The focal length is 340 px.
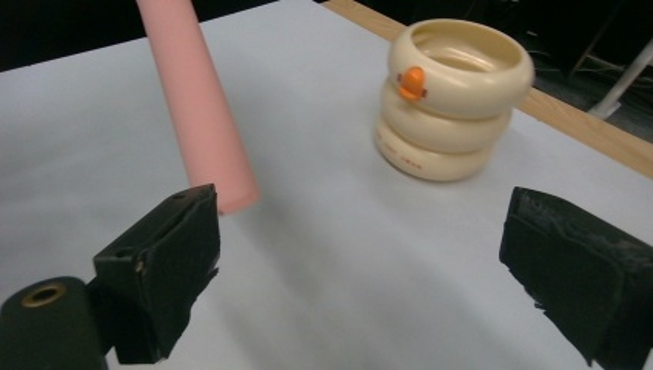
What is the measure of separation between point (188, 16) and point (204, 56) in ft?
0.08

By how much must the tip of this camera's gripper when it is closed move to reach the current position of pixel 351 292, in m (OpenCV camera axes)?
(0.008, 0.063, 0.103)

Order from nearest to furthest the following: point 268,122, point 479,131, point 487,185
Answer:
point 479,131
point 487,185
point 268,122

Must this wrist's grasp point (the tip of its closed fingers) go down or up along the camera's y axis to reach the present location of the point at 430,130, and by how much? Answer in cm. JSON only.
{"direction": "up", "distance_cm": 4.5}

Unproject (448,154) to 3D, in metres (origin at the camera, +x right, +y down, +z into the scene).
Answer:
(0.094, -0.023, 0.256)

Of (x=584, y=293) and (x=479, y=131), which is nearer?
(x=584, y=293)

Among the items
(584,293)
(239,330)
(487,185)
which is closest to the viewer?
(584,293)

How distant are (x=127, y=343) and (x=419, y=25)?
10.44 inches

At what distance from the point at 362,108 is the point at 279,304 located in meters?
0.21

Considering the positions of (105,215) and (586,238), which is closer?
(586,238)

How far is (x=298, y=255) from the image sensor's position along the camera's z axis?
231 mm

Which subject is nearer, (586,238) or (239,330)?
(586,238)

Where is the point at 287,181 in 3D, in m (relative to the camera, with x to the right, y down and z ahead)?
(-0.032, -0.003, 0.274)

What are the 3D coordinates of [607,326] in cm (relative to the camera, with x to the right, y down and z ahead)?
(5.1, 2.6, 6.0)

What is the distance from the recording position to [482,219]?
0.26 m

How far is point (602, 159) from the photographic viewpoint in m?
0.31

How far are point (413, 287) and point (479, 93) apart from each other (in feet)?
0.43

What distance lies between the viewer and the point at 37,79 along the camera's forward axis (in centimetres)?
35.4

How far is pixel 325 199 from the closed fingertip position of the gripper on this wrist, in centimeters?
15.2

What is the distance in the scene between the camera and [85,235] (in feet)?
0.77

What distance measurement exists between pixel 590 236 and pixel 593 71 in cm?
207.4

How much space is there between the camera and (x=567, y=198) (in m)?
0.28

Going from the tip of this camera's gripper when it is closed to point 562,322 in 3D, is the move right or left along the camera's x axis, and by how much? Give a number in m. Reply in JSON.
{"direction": "right", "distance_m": 0.042}

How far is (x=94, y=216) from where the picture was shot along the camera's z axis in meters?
0.24

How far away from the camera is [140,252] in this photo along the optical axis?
0.06 metres

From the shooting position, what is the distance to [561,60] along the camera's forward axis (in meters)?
1.44

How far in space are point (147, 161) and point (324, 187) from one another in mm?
152
